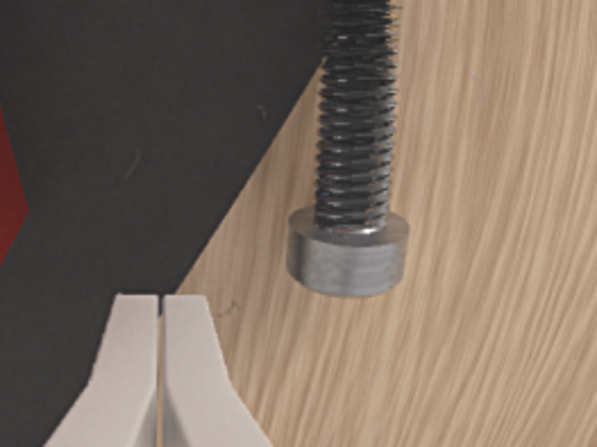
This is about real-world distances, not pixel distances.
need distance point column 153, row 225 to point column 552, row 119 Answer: 4 inches
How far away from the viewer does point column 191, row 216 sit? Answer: 5 inches
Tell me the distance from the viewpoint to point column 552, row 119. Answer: 6 inches
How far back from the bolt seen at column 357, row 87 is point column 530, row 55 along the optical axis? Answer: 1 inch
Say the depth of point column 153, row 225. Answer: 5 inches
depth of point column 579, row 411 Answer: 7 inches
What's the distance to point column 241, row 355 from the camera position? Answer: 6 inches
